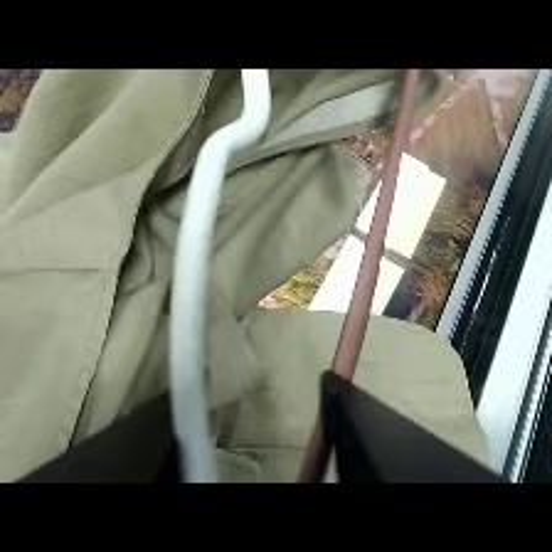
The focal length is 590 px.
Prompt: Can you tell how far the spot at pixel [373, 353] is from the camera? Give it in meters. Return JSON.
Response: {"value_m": 0.348}

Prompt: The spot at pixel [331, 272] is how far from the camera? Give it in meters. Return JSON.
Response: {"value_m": 0.344}

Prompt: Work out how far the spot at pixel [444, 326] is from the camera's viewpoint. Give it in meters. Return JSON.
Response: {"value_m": 0.358}

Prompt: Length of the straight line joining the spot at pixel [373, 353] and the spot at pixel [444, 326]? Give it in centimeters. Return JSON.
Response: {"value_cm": 4.9}

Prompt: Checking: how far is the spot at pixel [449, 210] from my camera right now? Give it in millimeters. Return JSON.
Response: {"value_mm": 380}

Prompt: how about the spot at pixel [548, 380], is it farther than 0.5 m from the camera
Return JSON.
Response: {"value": false}

